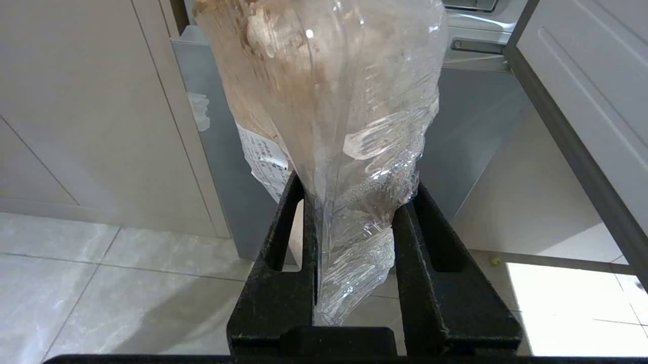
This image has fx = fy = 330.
* **point (82, 146) z-depth:** 85.0 cm
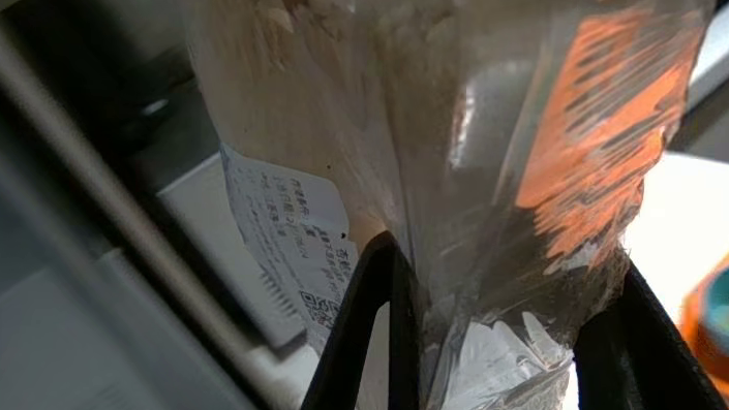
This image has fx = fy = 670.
* **point (25, 183) z-depth:** 61.6 cm
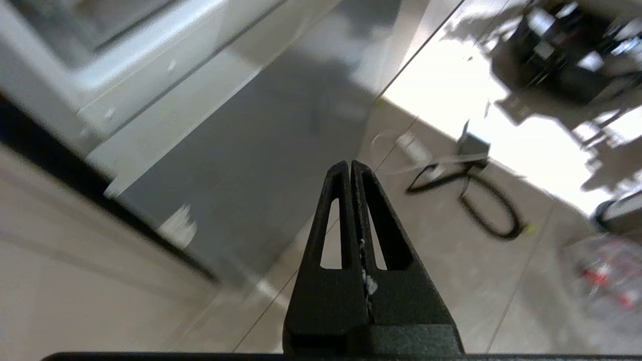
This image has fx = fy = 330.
* **point (616, 219) z-depth:** 105.6 cm
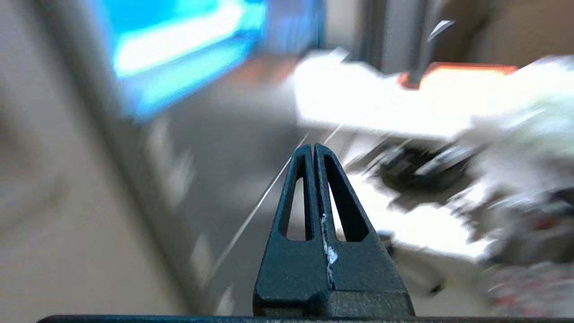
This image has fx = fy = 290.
* **point (229, 307) z-depth:** 66.6 cm
